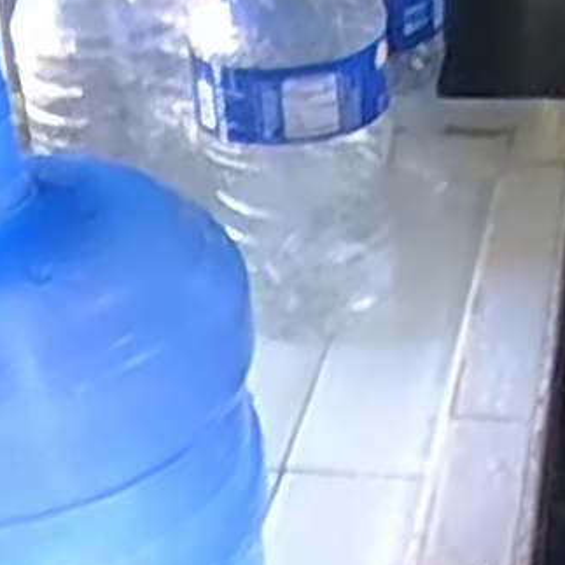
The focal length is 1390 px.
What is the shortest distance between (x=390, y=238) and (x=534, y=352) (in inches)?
9.04

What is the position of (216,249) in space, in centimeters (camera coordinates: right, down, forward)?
(-3.3, -1.6, 67.8)

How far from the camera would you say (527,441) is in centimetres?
97.0

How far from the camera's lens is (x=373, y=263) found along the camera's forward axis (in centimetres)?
123.8

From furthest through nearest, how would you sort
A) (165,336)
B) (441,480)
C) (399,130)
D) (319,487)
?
(399,130) > (319,487) > (441,480) > (165,336)

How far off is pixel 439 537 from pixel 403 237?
420mm

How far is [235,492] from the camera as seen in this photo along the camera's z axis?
2.267 feet

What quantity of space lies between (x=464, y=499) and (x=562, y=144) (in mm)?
491

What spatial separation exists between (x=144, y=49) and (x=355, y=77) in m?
0.228

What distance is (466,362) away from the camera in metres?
1.042

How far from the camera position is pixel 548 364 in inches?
41.50

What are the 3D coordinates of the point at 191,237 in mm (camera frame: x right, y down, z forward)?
(-44, -22, 671)

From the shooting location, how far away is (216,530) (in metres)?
0.676

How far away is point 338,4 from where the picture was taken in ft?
3.756

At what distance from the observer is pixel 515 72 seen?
165.1cm

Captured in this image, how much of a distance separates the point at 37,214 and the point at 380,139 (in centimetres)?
62.7

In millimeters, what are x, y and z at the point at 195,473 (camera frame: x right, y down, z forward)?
(-41, 90, 654)

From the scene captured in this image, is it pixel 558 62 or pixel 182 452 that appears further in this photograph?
pixel 558 62

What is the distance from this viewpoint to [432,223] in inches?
50.39

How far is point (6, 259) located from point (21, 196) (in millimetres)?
43

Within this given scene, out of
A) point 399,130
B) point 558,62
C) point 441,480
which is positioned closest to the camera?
point 441,480

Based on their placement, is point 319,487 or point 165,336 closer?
point 165,336
